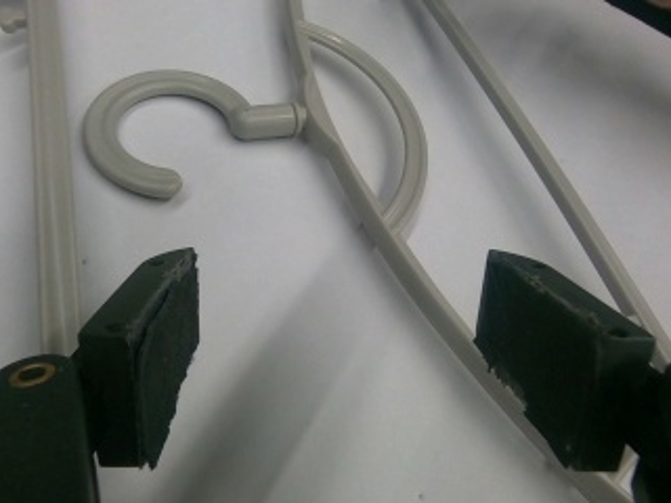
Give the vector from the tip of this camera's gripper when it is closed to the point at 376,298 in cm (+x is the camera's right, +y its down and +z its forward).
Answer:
(1.4, 1.0, 5.6)

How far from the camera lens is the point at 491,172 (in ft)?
0.745

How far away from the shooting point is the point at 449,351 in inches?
6.66

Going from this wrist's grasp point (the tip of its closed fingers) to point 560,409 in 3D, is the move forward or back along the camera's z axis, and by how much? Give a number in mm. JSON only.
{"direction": "back", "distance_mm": 36}

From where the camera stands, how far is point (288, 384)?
0.143 meters

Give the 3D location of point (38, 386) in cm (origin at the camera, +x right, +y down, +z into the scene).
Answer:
(-4.0, 1.9, 5.9)

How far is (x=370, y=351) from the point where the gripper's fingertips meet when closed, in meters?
0.053

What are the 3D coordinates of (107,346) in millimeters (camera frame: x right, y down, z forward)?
(-33, 14, 64)

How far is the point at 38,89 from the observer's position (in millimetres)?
163

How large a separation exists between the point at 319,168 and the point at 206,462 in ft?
0.394

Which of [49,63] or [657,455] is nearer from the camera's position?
[657,455]

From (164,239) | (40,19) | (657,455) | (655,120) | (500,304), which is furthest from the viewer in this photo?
(655,120)

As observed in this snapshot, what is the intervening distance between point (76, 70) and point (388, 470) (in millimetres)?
191

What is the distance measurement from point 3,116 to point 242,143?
8.8 centimetres

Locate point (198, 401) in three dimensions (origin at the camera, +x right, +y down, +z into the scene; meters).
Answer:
(-0.041, 0.045, 0.132)

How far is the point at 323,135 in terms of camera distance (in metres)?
0.194

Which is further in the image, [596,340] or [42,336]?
[42,336]

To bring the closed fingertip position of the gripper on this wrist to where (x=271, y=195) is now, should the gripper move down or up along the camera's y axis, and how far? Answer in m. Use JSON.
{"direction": "up", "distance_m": 0.029}

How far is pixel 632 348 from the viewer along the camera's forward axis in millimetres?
71

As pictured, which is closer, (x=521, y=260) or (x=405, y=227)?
(x=521, y=260)

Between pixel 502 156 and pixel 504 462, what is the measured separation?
146 mm

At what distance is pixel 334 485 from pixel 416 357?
0.170ft

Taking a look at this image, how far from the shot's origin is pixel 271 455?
132mm

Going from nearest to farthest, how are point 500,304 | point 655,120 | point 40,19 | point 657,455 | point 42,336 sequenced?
point 657,455 → point 500,304 → point 42,336 → point 40,19 → point 655,120

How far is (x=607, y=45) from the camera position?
329mm

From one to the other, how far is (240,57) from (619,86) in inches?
9.69

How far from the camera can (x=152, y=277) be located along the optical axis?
82 millimetres
